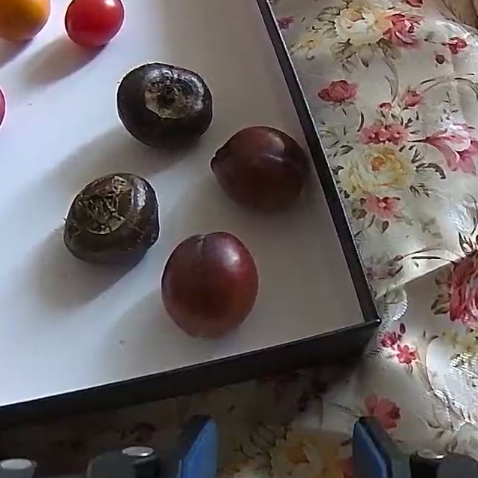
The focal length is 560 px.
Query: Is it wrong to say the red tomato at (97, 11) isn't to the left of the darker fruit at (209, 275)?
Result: yes
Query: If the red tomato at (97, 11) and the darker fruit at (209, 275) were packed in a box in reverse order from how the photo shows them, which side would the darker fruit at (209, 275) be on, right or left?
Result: left
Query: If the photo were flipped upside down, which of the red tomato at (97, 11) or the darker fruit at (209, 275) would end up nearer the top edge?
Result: the darker fruit
